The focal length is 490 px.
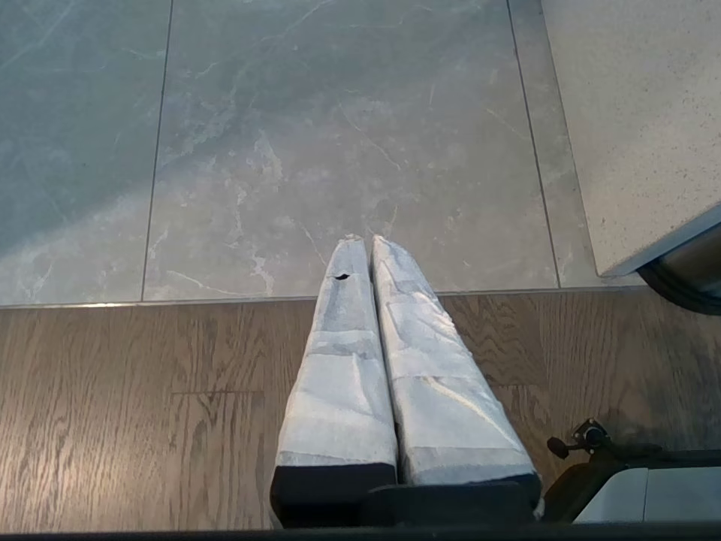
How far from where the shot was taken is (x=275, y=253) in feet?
2.380

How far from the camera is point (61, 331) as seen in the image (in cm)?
66.6

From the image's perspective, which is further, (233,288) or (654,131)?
(233,288)

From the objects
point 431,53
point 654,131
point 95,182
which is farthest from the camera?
point 431,53

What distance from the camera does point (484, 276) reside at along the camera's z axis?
0.730 metres

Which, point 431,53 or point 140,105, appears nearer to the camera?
point 140,105

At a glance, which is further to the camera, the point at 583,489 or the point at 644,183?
the point at 644,183

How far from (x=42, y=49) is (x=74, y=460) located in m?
0.710

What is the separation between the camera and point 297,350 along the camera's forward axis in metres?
0.672

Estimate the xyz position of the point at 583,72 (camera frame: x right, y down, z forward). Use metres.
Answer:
(0.335, -0.301, 0.768)

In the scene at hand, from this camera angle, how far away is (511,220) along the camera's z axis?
2.504 feet

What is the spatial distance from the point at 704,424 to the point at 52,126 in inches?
42.44

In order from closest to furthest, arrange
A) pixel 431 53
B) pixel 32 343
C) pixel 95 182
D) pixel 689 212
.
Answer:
pixel 689 212
pixel 32 343
pixel 95 182
pixel 431 53

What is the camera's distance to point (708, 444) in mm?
669

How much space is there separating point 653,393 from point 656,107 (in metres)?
0.373

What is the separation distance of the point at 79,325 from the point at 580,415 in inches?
27.90

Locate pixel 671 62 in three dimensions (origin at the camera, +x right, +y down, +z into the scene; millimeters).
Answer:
(346, -233, 573)

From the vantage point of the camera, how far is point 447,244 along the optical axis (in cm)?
74.5

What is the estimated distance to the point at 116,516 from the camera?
1.947 ft

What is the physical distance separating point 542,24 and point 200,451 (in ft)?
2.962

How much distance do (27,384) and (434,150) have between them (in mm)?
698

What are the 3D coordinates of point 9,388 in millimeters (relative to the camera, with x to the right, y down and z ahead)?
(-491, 165, 637)

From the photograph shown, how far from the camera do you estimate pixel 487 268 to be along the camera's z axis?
73.5cm
